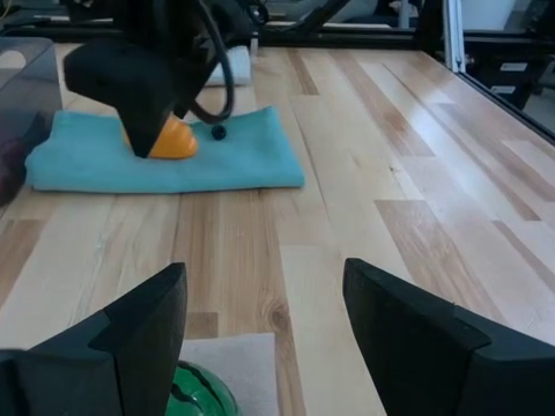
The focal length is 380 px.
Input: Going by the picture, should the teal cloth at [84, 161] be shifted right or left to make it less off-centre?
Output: right
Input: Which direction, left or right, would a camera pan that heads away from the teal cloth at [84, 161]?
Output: right
